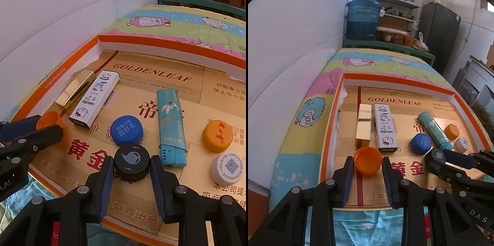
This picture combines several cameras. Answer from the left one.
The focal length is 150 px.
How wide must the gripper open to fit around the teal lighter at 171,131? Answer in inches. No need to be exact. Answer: about 1 inch
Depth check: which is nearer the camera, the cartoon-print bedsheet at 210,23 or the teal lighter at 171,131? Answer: the teal lighter
